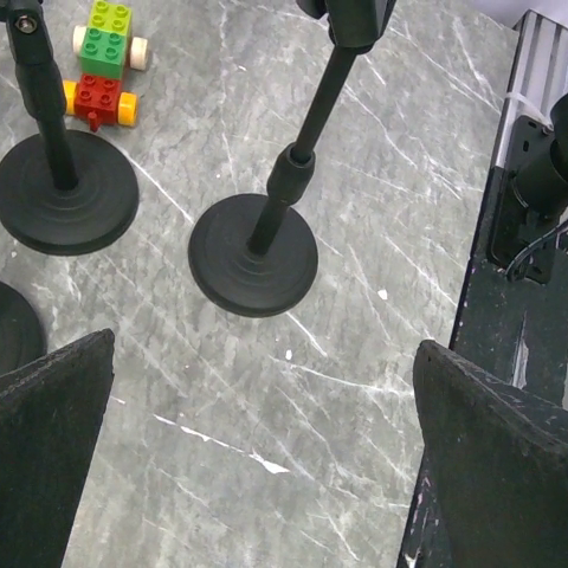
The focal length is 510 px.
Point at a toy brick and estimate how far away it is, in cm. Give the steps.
Pixel: (105, 46)
Endpoints: (98, 75), (108, 32)
Size in pixels = sqrt((108 - 98)^2 + (75 - 32)^2) = 44 px
Physical size: about 3.6 cm
Distance from the camera = focal length * physical size / size in pixels = 510 * 3.6 / 44 = 41.7 cm
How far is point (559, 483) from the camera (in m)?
0.07
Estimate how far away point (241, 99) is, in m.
0.49
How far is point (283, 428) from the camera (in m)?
0.40
